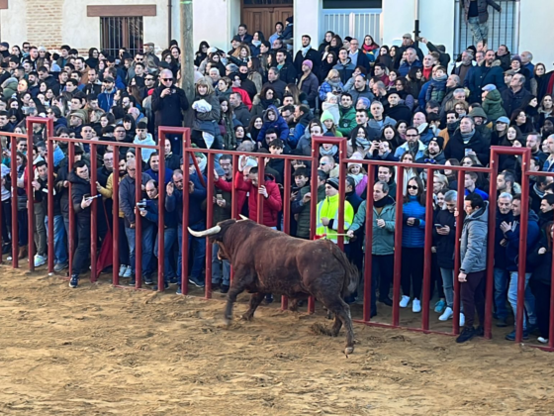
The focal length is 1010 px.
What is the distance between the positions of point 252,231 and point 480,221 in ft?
7.94

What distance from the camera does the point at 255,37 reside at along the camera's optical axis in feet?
69.3

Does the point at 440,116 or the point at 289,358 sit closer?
the point at 289,358

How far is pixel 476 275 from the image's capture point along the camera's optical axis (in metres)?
10.6

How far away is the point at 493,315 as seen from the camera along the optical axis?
37.3 feet

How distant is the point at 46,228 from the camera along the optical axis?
45.0ft

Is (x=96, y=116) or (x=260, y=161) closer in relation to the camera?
(x=260, y=161)

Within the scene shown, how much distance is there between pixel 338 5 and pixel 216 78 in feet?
20.8

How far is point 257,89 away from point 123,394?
9.57m

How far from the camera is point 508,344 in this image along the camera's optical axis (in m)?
10.5

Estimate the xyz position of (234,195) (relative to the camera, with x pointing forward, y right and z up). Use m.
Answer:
(11.93, -0.50, 0.15)

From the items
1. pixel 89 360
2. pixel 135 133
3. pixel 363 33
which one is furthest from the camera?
pixel 363 33

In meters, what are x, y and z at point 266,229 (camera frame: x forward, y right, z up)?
(11.05, -0.11, -0.23)

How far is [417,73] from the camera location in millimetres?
16339

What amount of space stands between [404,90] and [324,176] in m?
4.60

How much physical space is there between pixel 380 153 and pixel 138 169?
119 inches

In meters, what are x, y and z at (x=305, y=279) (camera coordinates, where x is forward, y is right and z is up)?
(10.47, 0.29, -0.74)

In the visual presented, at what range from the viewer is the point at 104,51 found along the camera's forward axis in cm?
2561

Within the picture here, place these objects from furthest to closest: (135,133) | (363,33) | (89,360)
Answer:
1. (363,33)
2. (135,133)
3. (89,360)

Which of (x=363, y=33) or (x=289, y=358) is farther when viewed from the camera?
(x=363, y=33)

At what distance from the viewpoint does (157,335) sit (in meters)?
10.8

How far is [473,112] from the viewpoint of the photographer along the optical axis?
14120mm

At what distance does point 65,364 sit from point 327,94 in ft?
24.2
